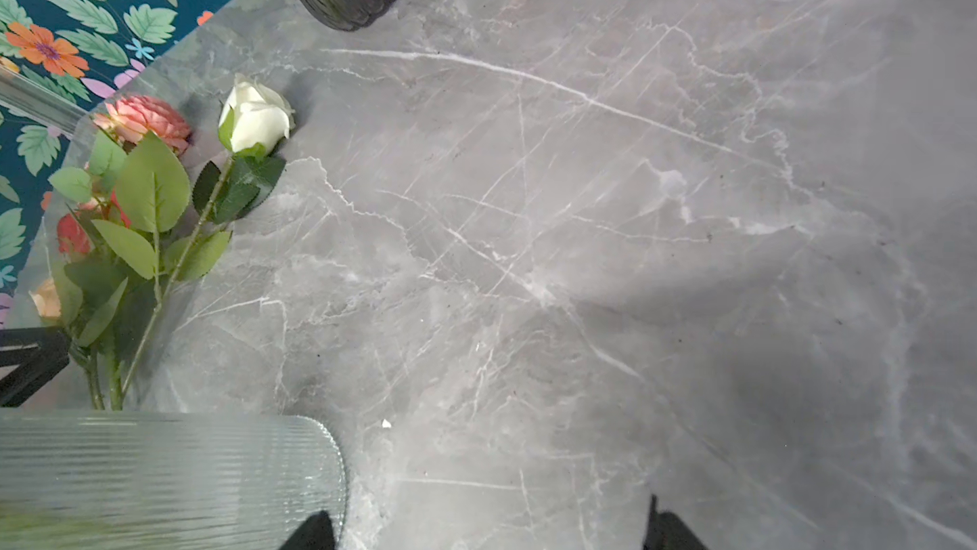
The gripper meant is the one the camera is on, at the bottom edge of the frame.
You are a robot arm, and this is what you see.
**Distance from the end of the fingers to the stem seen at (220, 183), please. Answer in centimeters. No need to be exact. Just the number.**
36

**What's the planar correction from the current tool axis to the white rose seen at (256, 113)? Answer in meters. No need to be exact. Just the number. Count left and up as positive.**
[0.17, 0.04]

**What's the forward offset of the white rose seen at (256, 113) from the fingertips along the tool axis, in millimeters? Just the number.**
296

